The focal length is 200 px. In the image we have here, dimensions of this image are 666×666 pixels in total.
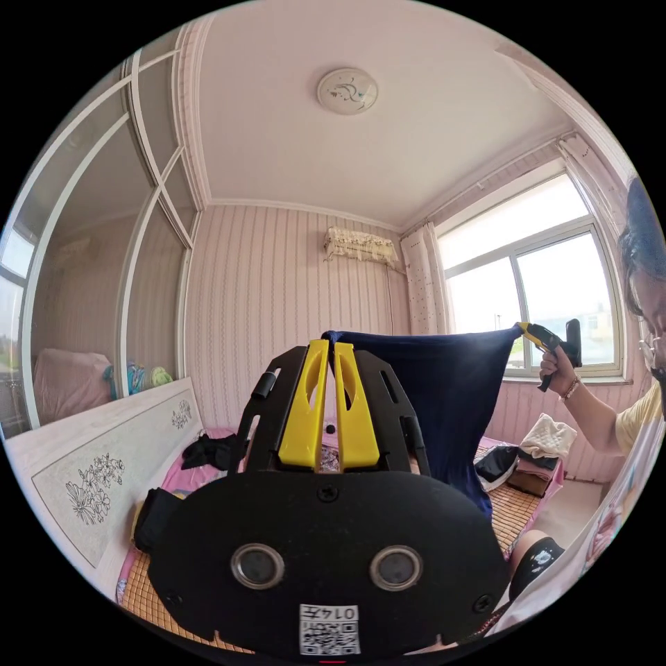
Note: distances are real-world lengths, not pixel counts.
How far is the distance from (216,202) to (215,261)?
2.943 ft

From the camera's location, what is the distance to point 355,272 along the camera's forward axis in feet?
8.414

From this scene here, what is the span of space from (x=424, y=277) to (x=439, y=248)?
0.593 m

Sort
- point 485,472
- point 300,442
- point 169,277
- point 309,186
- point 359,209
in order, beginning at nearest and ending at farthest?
point 300,442, point 485,472, point 169,277, point 309,186, point 359,209

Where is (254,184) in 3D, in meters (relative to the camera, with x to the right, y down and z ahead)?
(-0.991, -1.867, 1.799)

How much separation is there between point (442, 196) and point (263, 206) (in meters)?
2.492

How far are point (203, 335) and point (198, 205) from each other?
1581mm

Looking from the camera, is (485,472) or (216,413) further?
(216,413)

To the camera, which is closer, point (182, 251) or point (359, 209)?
point (182, 251)

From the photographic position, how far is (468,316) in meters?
2.207

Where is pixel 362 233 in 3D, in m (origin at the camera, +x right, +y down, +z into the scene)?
(0.368, -1.481, 2.489)

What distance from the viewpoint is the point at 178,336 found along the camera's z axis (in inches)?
64.49

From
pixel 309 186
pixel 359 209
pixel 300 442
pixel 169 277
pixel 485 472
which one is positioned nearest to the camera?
pixel 300 442

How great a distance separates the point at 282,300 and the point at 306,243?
85.5 cm

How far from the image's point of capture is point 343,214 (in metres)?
2.565

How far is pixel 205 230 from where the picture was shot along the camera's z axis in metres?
1.846

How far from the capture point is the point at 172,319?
1.633m

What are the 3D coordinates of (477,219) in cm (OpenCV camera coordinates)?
(200.3, -169.5, 201.7)

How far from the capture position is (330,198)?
2.242 meters

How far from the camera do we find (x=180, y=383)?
141.3 centimetres

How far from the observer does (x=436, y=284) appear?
2.414 metres

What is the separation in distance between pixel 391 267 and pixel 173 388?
3101 millimetres

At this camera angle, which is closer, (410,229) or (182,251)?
(182,251)
